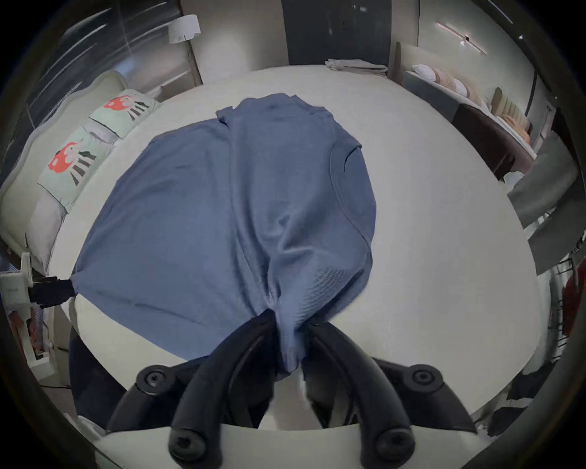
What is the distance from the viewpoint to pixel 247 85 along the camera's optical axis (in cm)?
50.2

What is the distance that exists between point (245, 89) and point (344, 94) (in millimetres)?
353

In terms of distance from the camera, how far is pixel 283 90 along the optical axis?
0.389 metres

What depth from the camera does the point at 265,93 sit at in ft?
1.285

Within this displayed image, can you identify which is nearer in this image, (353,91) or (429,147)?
(429,147)

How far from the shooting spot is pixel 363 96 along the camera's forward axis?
0.346 metres

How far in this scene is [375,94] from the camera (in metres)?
0.360

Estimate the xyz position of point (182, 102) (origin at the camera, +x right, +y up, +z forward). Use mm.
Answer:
(-538, 646, 564)

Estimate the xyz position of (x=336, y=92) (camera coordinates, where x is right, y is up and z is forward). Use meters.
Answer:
(0.120, 0.395, 0.361)

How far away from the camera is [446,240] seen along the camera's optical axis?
153 millimetres

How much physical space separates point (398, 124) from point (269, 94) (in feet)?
1.153

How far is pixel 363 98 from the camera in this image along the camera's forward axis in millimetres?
333

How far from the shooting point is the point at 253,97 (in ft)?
1.245

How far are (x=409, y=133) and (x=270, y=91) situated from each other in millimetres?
401

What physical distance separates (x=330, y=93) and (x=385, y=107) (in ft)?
0.490

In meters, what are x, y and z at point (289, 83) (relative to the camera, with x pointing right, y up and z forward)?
(-0.011, 0.512, 0.439)

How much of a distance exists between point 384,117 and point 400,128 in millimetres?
48

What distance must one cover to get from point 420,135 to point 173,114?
813 millimetres

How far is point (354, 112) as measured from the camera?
0.280 m
